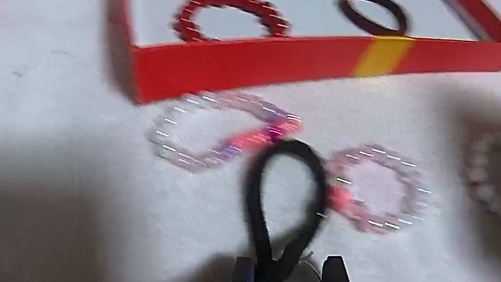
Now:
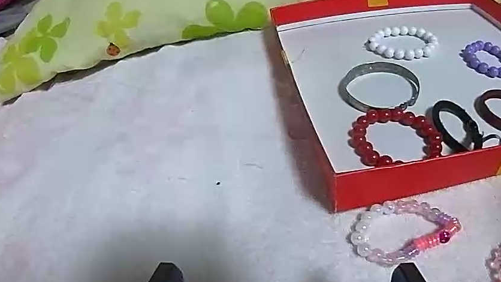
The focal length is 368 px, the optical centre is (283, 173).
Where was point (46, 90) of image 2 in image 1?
out of view
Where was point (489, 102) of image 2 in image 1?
[354, 2]
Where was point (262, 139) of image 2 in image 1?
[76, 23]
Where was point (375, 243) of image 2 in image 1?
[183, 142]
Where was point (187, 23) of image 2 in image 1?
out of view
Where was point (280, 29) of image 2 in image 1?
out of view
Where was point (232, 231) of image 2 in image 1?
[19, 128]
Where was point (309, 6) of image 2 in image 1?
out of view
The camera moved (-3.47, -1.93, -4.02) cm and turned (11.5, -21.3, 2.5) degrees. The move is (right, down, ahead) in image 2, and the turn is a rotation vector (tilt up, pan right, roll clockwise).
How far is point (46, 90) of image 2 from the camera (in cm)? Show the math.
Same point in image 1: out of view, so can't triangulate
Depth ≈ 40.1 cm
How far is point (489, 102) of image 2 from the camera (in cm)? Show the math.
Same point in image 1: (354, 2)
Lens distortion: too large to triangulate
Depth ≈ 25.7 cm
